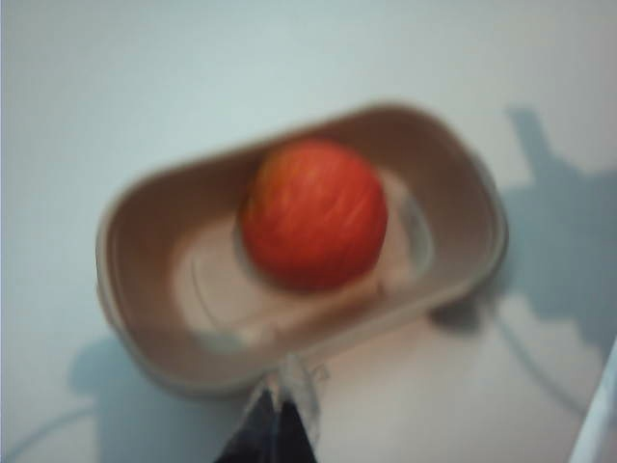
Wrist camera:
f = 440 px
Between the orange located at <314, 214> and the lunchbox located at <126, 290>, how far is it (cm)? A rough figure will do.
Roughly 9 cm.
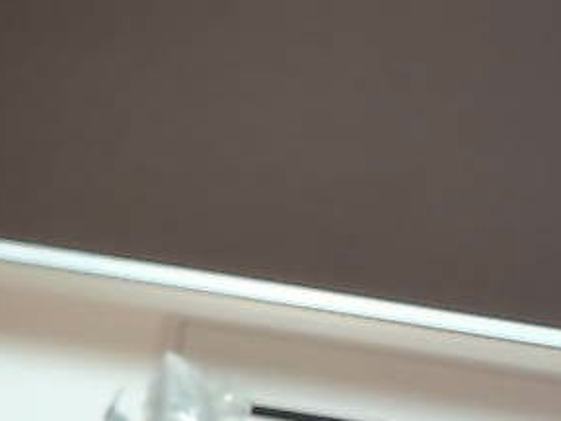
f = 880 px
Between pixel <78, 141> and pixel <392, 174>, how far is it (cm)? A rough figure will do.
Roughly 23 cm.
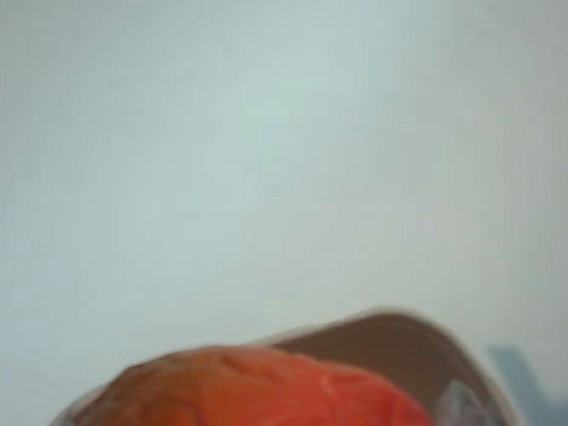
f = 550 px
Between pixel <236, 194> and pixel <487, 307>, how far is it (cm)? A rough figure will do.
Roughly 16 cm.
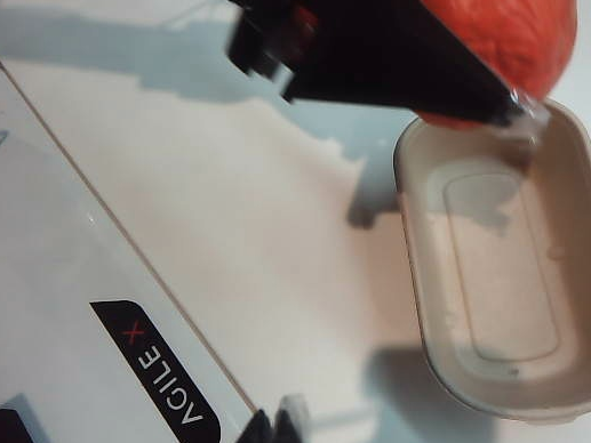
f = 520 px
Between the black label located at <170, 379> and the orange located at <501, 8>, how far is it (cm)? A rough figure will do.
Roughly 29 cm.
